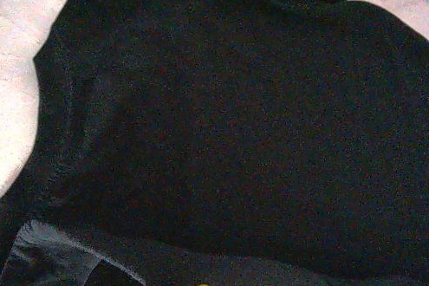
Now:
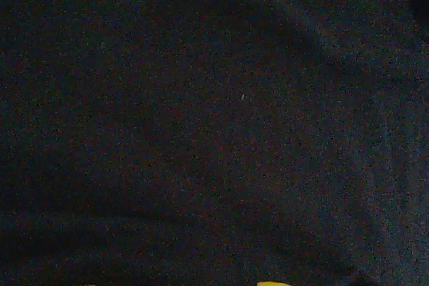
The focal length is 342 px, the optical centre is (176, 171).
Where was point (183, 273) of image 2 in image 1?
[249, 179]
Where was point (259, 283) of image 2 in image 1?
on the gripper
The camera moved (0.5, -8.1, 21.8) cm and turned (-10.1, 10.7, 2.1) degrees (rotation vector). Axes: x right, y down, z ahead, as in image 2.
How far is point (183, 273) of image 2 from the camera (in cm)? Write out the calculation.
Same point in image 1: (249, 179)
Lens distortion: small
Corrected for the turn = (249, 179) rotated by (10.1, -10.7, -2.1) degrees = (184, 117)
Parallax in y = 117 - 273 = -156 px
Pixels from centre = 117 - 171 = -54 px
Depth = (focal length × move down - pixels from centre × move ahead) / parallax = (342 × (-8.1) - (-54) × 21.8) / (-156) = (-2770.2 - (-1177.2)) / (-156) = -1593 / (-156) = 10.2 cm
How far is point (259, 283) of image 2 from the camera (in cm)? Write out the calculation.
Same point in image 1: it moves with the camera, so can't triangulate
Estimated depth ≈ 9.1 cm
